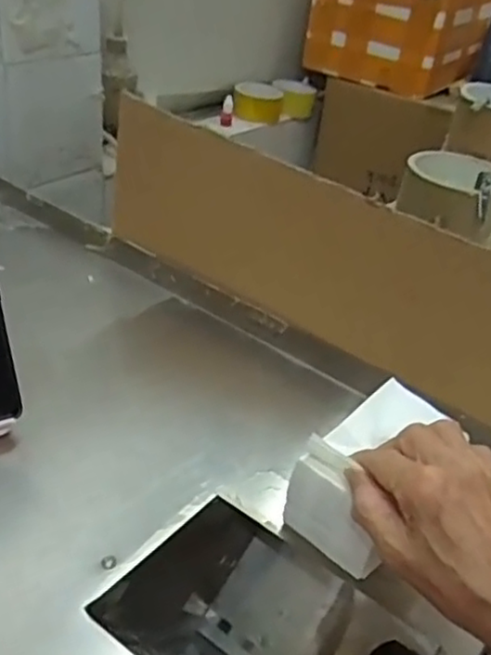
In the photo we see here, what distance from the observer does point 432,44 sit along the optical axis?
1.175m

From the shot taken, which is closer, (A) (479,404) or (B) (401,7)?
(A) (479,404)

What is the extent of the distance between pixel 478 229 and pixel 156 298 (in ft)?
1.014

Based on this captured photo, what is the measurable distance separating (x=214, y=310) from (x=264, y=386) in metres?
0.103

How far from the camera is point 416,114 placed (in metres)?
1.234

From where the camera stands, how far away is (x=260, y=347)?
64.1 cm

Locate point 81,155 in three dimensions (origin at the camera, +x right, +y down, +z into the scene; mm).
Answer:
(-223, -232, 941)

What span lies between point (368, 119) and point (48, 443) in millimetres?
986

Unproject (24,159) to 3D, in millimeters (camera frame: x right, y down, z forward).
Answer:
(-278, -211, 869)

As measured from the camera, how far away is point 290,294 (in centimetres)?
64.2

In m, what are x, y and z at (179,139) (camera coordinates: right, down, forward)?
(-0.059, -0.167, 0.622)

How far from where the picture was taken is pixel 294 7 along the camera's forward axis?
132.2cm

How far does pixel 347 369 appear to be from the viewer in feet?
1.950

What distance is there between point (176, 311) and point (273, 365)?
11.7 centimetres

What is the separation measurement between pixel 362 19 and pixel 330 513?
1035 millimetres

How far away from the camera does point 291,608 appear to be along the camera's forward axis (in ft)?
1.814

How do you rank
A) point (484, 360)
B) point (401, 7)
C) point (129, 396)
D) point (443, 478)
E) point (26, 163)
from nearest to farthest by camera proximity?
point (443, 478), point (484, 360), point (129, 396), point (26, 163), point (401, 7)

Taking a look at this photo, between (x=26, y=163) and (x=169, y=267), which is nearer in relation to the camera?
(x=169, y=267)

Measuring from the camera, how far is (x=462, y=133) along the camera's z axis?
69.5 cm

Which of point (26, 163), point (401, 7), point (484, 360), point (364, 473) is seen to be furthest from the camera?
point (401, 7)

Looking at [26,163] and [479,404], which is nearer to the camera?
[479,404]

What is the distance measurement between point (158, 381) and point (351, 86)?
2.896 feet

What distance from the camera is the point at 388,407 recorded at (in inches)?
18.20
